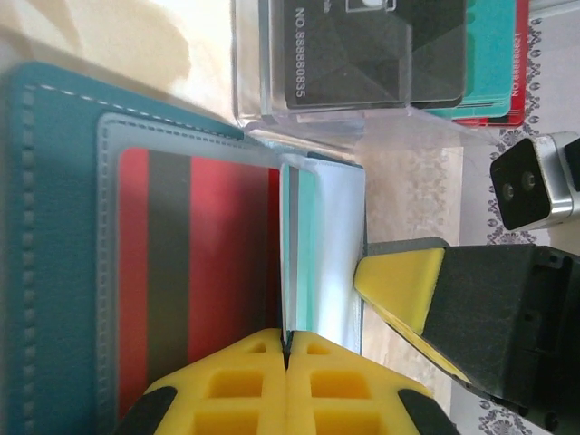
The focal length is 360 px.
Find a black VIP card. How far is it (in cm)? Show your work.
Position in the image: (345, 45)
Edges: (285, 53), (464, 53)
Apparent span = 464 - 285 = 179 px
Physical span: about 5.4 cm
Distance from the camera = focal length * physical span / apparent span = 360 * 5.4 / 179 = 10.9 cm
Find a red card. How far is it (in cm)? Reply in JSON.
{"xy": [200, 235], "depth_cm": 9.2}
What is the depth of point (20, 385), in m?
0.060
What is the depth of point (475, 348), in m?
0.131
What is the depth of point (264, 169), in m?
0.113
